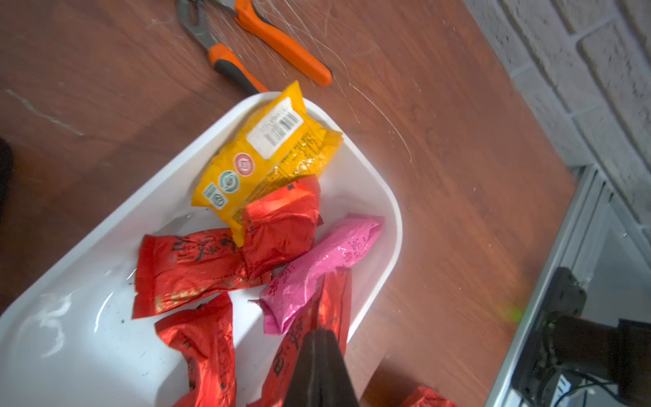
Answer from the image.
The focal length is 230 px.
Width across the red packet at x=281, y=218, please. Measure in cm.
Something like 6.1 centimetres.

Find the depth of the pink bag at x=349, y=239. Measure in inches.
7.1 inches, roughly.

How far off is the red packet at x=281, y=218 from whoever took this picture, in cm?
The red packet at x=281, y=218 sits about 15.6 centimetres away.

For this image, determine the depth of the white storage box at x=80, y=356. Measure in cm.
Close to 16.3 centimetres.

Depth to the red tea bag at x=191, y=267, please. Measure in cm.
Roughly 17.3 centimetres.

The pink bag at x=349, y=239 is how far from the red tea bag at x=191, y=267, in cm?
Just about 12.3 centimetres.

